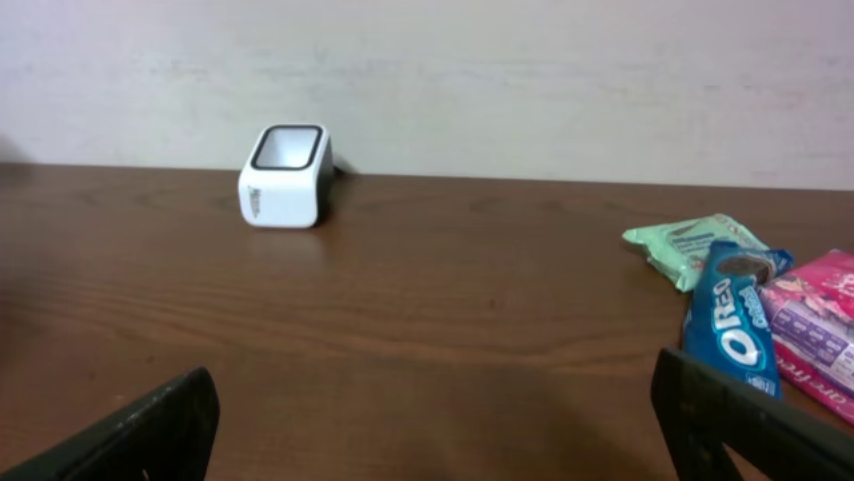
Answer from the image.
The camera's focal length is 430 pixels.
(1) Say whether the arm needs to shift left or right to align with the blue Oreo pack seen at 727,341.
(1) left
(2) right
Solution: 2
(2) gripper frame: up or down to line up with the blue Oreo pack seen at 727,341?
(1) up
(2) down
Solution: 2
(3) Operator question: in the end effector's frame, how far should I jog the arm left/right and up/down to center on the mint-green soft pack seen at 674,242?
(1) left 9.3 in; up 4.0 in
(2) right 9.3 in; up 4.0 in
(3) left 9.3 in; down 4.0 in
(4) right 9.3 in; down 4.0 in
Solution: 4
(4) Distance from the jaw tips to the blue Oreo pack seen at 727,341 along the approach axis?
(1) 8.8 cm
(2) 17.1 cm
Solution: 2
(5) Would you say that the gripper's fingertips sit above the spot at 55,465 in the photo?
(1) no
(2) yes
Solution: 2
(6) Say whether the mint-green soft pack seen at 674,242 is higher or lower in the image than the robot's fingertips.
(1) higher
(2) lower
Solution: 1
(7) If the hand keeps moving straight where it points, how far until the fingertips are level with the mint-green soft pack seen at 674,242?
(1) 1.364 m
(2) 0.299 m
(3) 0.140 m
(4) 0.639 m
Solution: 2
